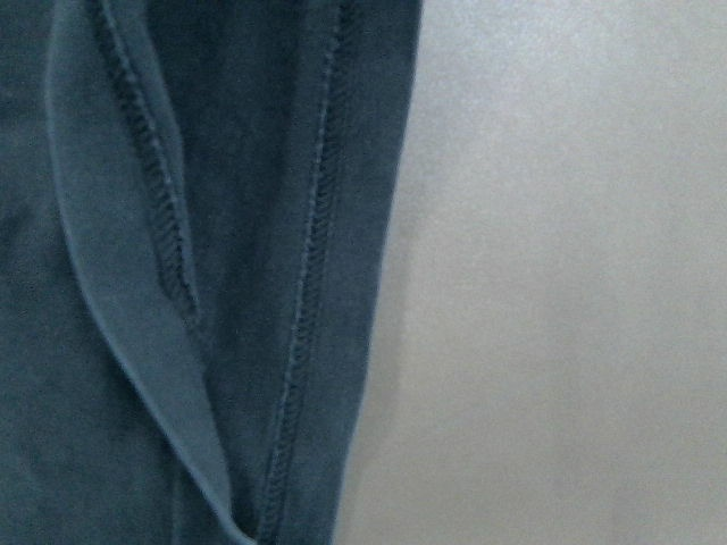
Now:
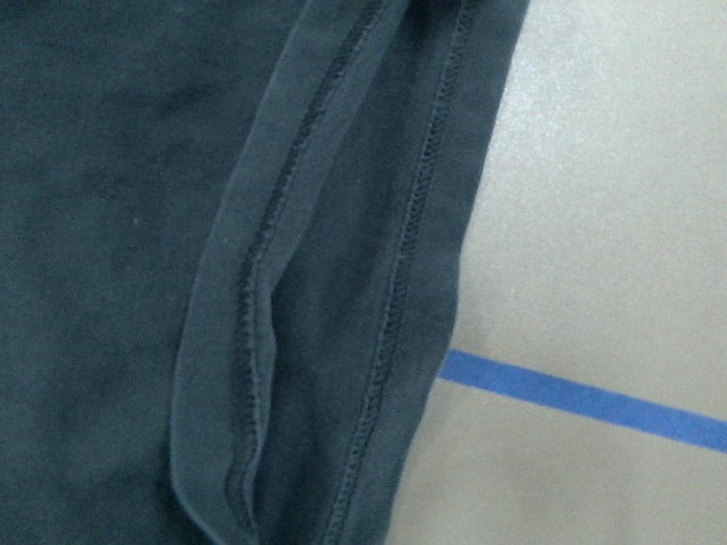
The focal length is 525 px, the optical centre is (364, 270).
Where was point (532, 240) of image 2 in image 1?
out of view
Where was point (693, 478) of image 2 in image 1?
out of view
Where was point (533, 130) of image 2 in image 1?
out of view
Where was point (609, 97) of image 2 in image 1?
out of view
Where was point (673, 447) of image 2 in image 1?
out of view
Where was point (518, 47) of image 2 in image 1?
out of view
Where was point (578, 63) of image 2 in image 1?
out of view
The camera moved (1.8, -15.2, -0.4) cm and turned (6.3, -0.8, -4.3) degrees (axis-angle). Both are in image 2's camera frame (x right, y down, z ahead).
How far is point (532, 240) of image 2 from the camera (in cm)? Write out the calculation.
Same point in image 1: out of view, so can't triangulate
Estimated depth ≈ 17.1 cm
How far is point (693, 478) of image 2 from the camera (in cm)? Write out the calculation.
Same point in image 1: out of view, so can't triangulate
Estimated depth ≈ 16.8 cm
